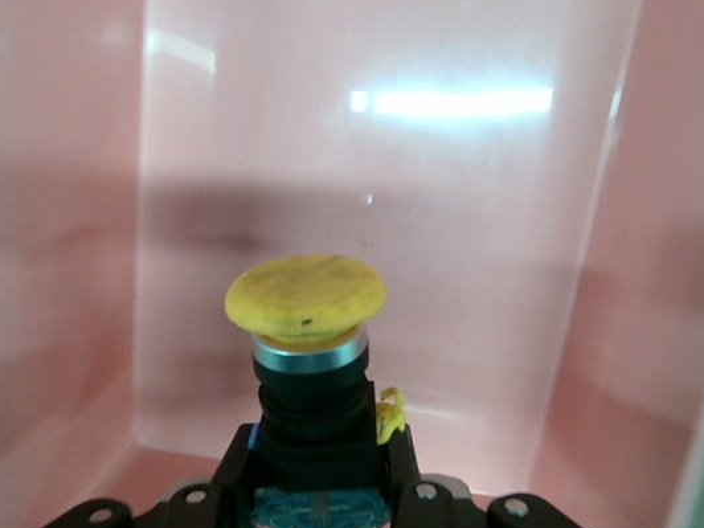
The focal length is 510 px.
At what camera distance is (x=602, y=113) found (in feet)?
0.74

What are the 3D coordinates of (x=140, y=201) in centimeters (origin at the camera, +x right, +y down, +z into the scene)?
(-10.3, -3.0, 25.1)

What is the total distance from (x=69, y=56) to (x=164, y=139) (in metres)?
0.06

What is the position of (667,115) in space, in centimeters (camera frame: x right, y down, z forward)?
(11.9, -5.6, 18.9)

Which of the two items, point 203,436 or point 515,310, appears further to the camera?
point 203,436

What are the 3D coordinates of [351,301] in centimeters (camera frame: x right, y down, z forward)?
(0.0, 0.9, 12.0)

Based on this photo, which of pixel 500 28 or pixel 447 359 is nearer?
pixel 500 28

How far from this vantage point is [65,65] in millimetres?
192

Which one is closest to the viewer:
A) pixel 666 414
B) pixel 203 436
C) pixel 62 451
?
pixel 666 414

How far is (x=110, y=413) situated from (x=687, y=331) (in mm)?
258

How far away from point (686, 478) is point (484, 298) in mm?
110

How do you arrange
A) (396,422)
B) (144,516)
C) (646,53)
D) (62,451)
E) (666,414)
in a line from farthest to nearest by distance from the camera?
(62,451) → (646,53) → (666,414) → (396,422) → (144,516)

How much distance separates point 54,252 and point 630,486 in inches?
9.44

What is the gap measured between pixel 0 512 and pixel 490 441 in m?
0.22

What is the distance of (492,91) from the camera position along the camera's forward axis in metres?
0.23

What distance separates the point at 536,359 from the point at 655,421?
0.254ft

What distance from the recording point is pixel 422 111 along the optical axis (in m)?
0.23

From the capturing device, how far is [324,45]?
0.746 feet

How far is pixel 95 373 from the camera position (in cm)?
24.2

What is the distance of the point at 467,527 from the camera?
0.362 ft

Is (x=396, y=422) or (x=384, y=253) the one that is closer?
(x=396, y=422)

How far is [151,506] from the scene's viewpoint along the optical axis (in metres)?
0.25

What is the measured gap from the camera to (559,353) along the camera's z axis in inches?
9.90
